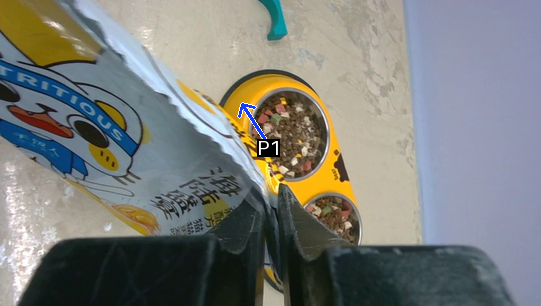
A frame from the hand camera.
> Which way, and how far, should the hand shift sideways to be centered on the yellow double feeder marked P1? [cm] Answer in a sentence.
The lateral shift required before the jaws line up with the yellow double feeder marked P1 is 4.4 centimetres left.
